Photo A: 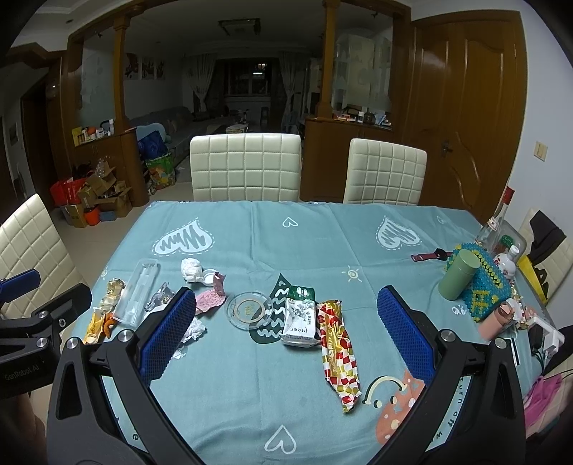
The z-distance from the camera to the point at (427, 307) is 0.389m.
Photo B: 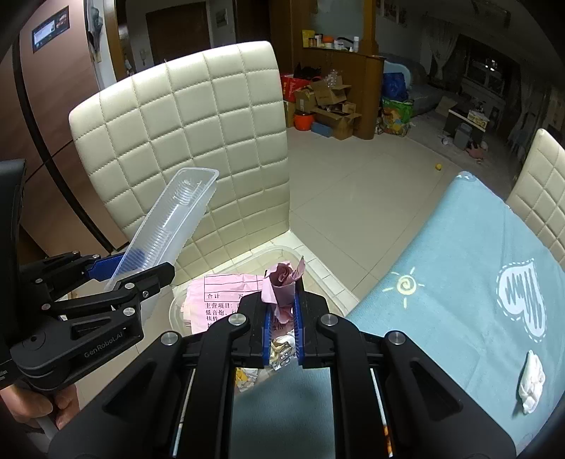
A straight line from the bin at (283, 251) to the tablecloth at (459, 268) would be 0.309m long.
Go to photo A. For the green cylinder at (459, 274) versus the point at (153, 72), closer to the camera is the green cylinder at (459, 274).
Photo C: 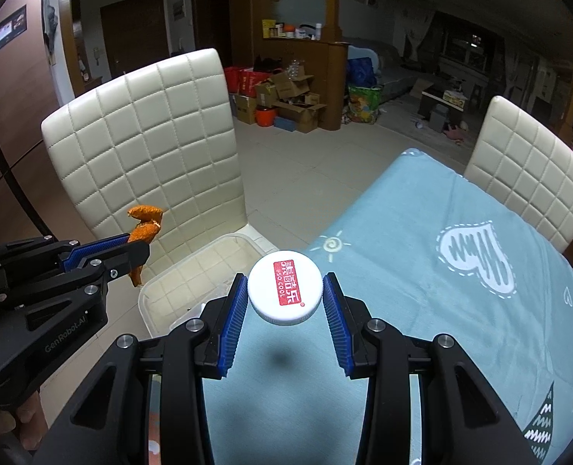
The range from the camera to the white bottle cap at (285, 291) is 0.115m.
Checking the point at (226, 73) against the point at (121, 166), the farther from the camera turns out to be the point at (226, 73).
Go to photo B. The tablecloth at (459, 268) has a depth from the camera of 0.198m.
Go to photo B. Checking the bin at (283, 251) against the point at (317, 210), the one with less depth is the bin at (283, 251).
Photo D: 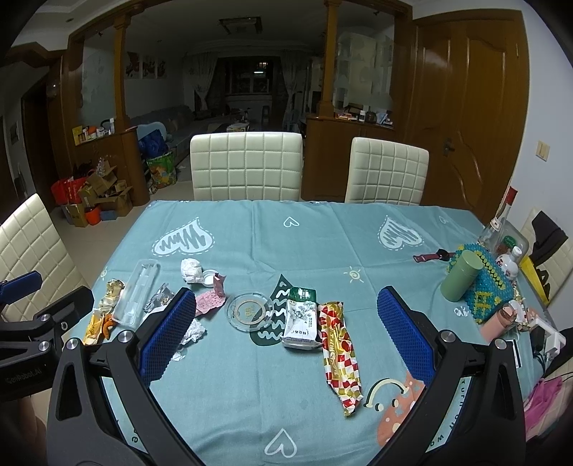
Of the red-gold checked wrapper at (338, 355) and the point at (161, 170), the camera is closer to the red-gold checked wrapper at (338, 355).
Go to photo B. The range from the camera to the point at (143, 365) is 0.048m.
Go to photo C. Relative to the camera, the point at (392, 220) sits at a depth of 0.313m.
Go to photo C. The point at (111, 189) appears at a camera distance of 0.373m.
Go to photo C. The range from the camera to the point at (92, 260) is 0.100m.
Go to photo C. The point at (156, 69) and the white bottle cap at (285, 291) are 0.464m apart.
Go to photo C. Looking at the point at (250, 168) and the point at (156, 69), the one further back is the point at (250, 168).
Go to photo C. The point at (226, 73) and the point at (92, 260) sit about 2.615m from each other.
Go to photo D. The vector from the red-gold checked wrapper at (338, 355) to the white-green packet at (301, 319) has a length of 0.087m.
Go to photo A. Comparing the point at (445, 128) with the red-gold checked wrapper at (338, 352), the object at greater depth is the point at (445, 128).
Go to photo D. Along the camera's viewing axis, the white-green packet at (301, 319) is 0.335m out.
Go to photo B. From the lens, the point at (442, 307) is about 0.172m away.
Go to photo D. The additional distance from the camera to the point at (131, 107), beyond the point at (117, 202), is 0.781m.
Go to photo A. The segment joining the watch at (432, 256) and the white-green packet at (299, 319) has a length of 0.441m.
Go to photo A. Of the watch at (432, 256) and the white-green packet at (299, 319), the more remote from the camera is the watch.
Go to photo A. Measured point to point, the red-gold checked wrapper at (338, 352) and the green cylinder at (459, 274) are 0.316m apart.
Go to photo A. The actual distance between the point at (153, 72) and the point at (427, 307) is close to 5.094m.
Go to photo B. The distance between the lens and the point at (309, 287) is 0.363m.
